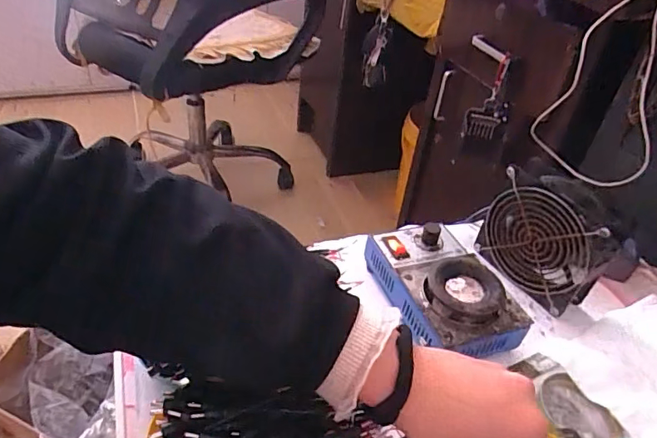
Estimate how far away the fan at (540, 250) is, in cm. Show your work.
Opposite edges: (496, 195), (603, 273)
Actual span ≈ 13.5 cm
Apparent span = sqrt((603 - 496)^2 + (273 - 195)^2) = 132 px
Focal length ≈ 490 px
Depth = focal length * actual span / apparent span = 490 * 13.5 / 132 = 50.1 cm
